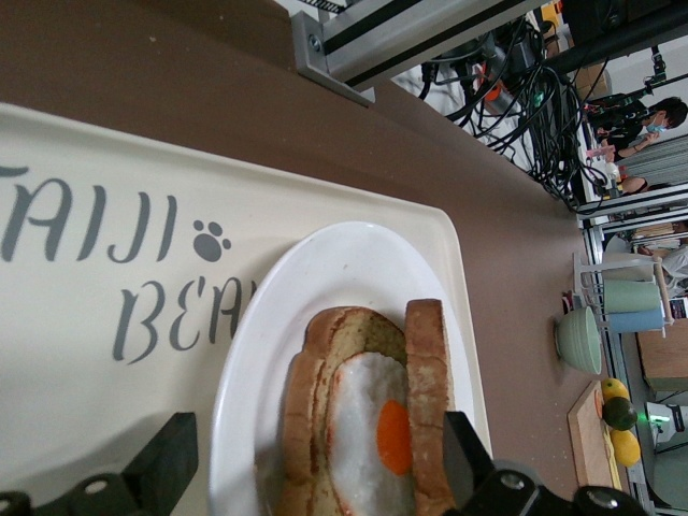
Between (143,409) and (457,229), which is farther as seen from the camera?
(457,229)

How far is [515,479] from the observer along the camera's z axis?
0.335 feet

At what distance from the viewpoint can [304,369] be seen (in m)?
0.207

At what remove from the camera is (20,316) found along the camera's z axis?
130mm

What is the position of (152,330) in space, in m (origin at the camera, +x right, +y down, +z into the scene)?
(-0.077, 0.027, 0.163)

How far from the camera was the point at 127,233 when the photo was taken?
16.2 cm

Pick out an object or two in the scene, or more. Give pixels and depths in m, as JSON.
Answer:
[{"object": "egg slice", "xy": [371, 430], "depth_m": 0.205}]

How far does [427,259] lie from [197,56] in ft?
0.775

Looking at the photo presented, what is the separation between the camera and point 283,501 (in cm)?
17.8

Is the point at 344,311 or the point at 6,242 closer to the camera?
the point at 6,242

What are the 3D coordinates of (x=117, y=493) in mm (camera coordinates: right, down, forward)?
(-56, 56, 101)

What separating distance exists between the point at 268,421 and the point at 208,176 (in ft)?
0.391

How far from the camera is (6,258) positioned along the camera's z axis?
130 millimetres

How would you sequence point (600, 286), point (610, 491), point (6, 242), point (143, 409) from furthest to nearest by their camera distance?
point (600, 286), point (143, 409), point (6, 242), point (610, 491)

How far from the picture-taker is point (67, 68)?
15.6 cm

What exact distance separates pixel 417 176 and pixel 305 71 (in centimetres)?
15.6

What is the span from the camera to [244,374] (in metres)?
0.163

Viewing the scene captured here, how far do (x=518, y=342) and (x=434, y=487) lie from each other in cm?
42.2
